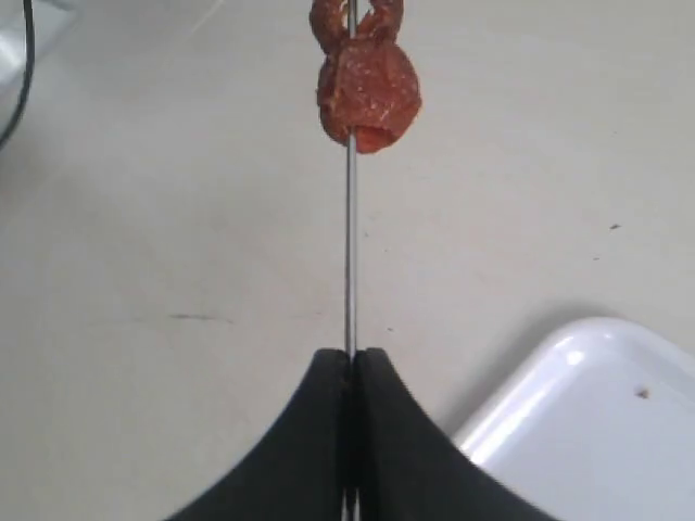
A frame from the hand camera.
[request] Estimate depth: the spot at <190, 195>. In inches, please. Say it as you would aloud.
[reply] nineteen inches
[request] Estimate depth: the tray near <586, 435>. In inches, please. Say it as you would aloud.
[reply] nine inches
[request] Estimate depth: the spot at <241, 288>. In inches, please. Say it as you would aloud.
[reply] fifteen inches
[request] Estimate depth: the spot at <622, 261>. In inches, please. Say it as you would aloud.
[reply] ten inches
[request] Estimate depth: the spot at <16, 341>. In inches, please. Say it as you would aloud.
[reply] nineteen inches
